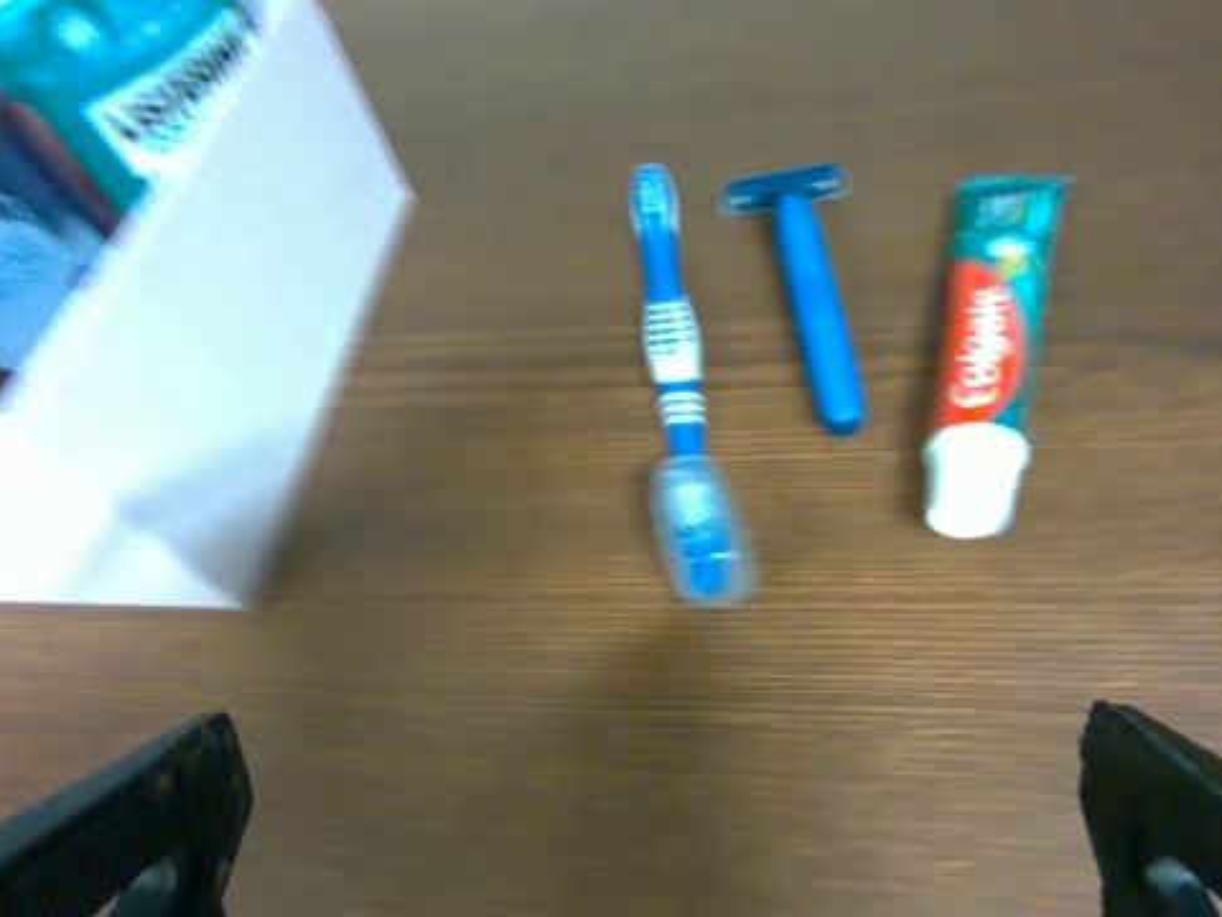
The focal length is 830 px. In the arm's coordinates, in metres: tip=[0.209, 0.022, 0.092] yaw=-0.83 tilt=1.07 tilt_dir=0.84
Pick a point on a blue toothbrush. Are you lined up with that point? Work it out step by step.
Blue toothbrush: at (703, 548)
Where the gripper would land if it went straight down: (723, 897)
Error right in the picture: about 0.001 m
Error up in the picture: about 0.075 m
Picture right, in the arm's axes = (cos(yaw), sin(yaw)) = (cos(-0.83), sin(-0.83)) = (0.675, -0.738)
Picture up, in the arm's axes = (-sin(yaw), cos(yaw)) = (0.738, 0.675)
Move = error right * picture right + error up * picture up = 0.001 * (0.675, -0.738) + 0.075 * (0.738, 0.675) = (0.056, 0.050) m
Goal = tip + move = (0.209, 0.022) + (0.056, 0.050) = (0.265, 0.072) m
Length of the move = sqrt(0.056^2 + 0.050^2) = 0.075 m
Lined up (within 0.02 m)? 0.075 >= 0.02, so no
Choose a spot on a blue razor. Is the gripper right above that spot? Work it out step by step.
Blue razor: at (782, 192)
Where the gripper would land if it went straight down: (723, 897)
Error right in the picture: about 0.033 m
Error up in the picture: about 0.223 m
Picture right, in the arm's axes = (cos(yaw), sin(yaw)) = (cos(-0.83), sin(-0.83)) = (0.675, -0.738)
Picture up, in the arm's axes = (-sin(yaw), cos(yaw)) = (0.738, 0.675)
Move = error right * picture right + error up * picture up = 0.033 * (0.675, -0.738) + 0.223 * (0.738, 0.675) = (0.187, 0.126) m
Goal = tip + move = (0.209, 0.022) + (0.187, 0.126) = (0.396, 0.148) m
Length of the move = sqrt(0.187^2 + 0.126^2) = 0.225 m
Lined up (within 0.02 m)? 0.225 >= 0.02, so no
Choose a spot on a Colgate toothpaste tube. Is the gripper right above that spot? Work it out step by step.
Colgate toothpaste tube: at (1009, 212)
Where the gripper would land if it went straight down: (723, 897)
Error right in the picture: about 0.103 m
Error up in the picture: about 0.191 m
Picture right, in the arm's axes = (cos(yaw), sin(yaw)) = (cos(-0.83), sin(-0.83)) = (0.675, -0.738)
Picture up, in the arm's axes = (-sin(yaw), cos(yaw)) = (0.738, 0.675)
Move = error right * picture right + error up * picture up = 0.103 * (0.675, -0.738) + 0.191 * (0.738, 0.675) = (0.210, 0.053) m
Goal = tip + move = (0.209, 0.022) + (0.210, 0.053) = (0.419, 0.075) m
Length of the move = sqrt(0.210^2 + 0.053^2) = 0.217 m
Lined up (within 0.02 m)? 0.217 >= 0.02, so no
